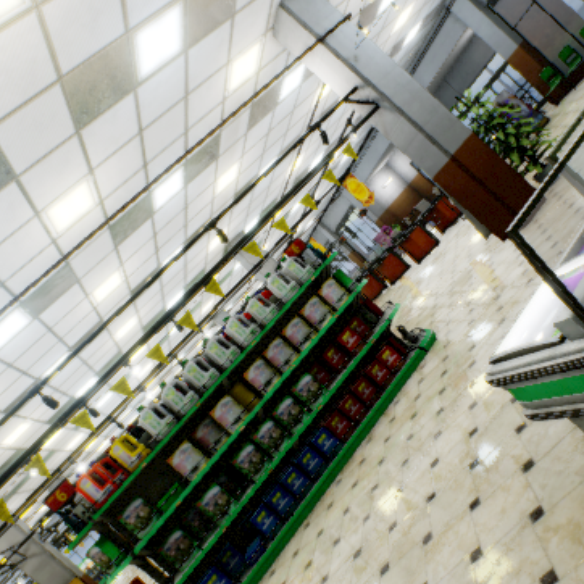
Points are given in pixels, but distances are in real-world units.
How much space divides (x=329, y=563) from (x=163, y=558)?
2706 millimetres

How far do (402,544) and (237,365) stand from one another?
386 centimetres

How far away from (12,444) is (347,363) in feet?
33.2

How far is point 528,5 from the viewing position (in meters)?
17.6

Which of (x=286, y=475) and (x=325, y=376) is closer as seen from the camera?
(x=286, y=475)

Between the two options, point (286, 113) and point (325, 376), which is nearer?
point (325, 376)

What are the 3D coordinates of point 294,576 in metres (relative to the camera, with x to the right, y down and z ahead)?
(0.04, 2.84, 4.98)

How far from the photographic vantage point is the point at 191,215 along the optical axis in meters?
11.7

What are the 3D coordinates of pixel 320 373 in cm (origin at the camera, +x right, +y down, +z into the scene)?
(41, 115, 707)

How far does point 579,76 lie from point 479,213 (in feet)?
37.5

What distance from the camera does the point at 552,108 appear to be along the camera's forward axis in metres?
17.3

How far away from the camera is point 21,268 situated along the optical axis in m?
7.42

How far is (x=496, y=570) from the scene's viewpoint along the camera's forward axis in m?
2.54

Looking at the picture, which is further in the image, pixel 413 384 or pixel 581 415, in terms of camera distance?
pixel 413 384

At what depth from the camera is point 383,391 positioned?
274 inches

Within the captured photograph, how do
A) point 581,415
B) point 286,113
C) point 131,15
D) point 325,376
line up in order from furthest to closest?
point 286,113
point 325,376
point 131,15
point 581,415

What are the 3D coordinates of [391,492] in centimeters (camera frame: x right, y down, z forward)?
(90, 181, 448)

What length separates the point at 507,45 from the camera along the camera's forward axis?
16.9 m

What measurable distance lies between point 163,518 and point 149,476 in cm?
78

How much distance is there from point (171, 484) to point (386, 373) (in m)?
3.14

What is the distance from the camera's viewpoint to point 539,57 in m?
16.6

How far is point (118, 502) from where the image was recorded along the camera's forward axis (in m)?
6.34

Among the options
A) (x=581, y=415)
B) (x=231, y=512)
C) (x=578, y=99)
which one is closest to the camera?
(x=581, y=415)
